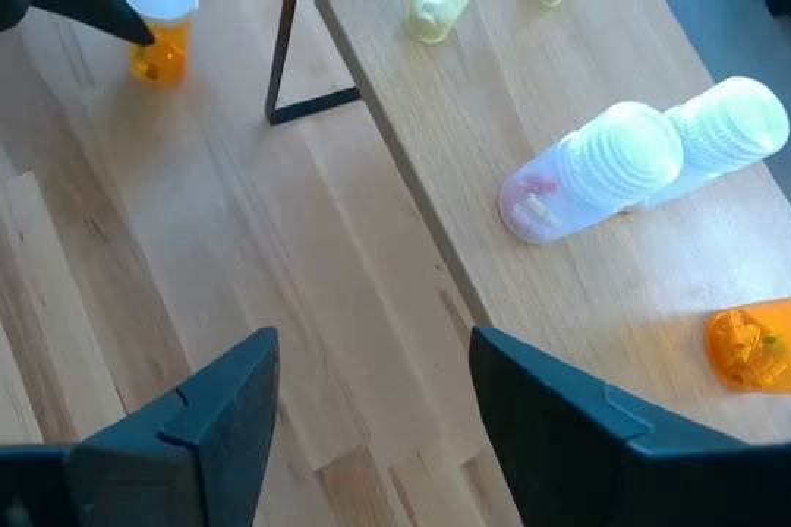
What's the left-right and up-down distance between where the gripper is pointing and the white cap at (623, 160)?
Right by 8.2 centimetres and up by 3.3 centimetres
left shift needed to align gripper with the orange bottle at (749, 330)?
No
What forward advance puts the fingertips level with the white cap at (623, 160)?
5.9 centimetres
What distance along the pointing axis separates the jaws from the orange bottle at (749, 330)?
9.1 centimetres
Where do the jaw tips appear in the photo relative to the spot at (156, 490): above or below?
Above
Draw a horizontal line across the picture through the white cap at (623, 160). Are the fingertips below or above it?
Below
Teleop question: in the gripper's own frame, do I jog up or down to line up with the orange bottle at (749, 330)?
Down
